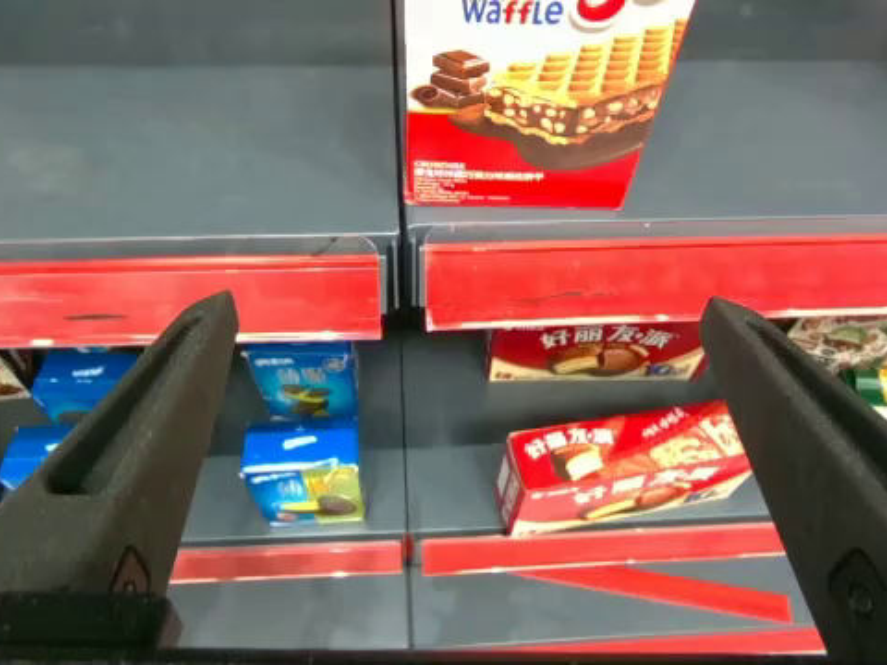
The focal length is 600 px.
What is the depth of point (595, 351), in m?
0.647
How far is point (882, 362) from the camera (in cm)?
63.0
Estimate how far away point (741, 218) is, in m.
0.268
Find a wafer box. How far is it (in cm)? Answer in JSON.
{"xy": [536, 74], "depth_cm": 21.8}
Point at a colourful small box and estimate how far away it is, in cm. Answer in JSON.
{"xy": [298, 471], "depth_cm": 50.0}
